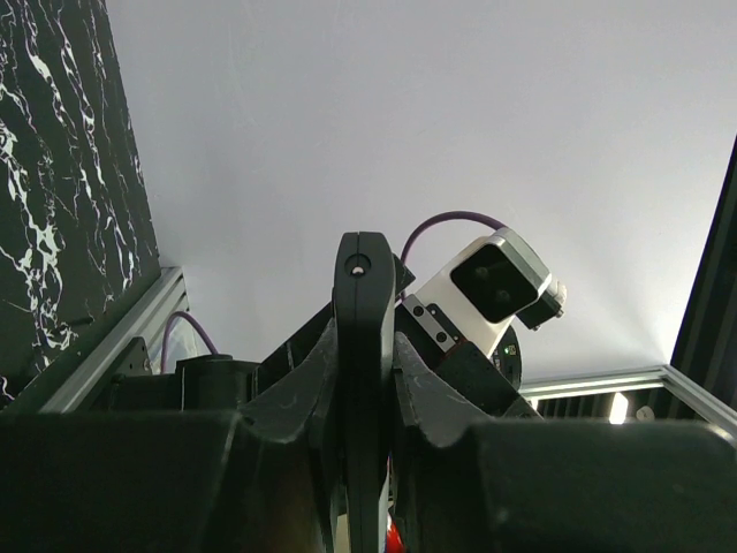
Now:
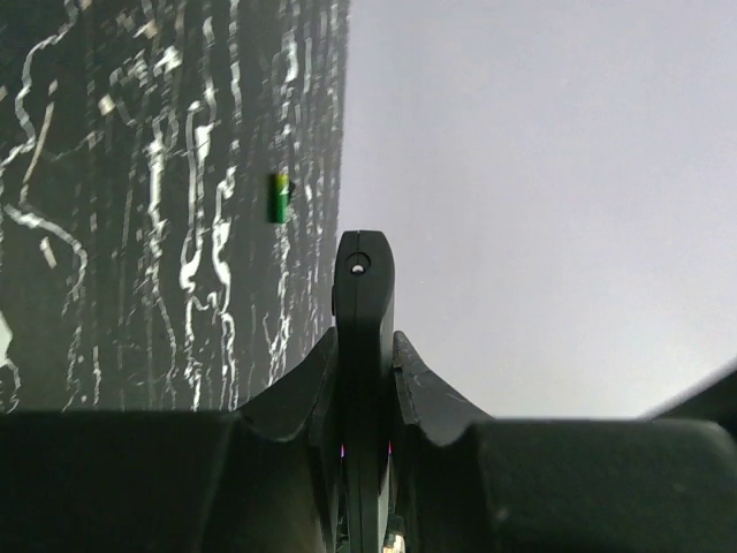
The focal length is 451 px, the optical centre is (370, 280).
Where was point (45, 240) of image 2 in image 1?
out of view
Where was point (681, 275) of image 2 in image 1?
[510, 126]
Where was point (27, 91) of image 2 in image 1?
out of view
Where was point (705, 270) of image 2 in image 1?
[531, 117]
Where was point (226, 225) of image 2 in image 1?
out of view
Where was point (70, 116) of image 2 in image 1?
out of view
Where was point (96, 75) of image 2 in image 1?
out of view
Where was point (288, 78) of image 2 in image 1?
out of view
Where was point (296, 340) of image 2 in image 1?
[79, 253]
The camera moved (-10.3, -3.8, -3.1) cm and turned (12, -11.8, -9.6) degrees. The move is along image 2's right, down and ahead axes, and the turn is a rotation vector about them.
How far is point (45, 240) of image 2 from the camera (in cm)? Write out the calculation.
Match in image 1: out of view, so can't triangulate
Estimated depth ~ 15.6 cm
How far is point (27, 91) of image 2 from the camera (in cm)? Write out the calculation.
Match in image 1: out of view, so can't triangulate
Estimated depth ~ 14.4 cm
